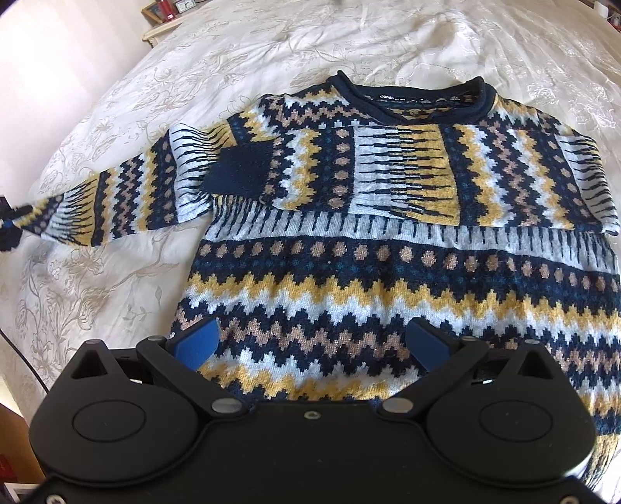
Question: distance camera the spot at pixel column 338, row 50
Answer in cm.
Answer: ~34.3 cm

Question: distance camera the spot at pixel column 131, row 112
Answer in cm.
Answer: ~39.0 cm

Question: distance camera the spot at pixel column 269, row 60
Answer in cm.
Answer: ~36.2 cm

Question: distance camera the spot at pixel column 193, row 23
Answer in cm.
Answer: ~57.9 cm

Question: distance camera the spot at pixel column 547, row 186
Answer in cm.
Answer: ~19.3 cm

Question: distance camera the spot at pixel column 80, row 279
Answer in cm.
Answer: ~25.5 cm

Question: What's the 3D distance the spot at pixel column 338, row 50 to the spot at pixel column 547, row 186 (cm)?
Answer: ~33.2 cm

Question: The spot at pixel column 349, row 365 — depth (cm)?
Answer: ~17.5 cm

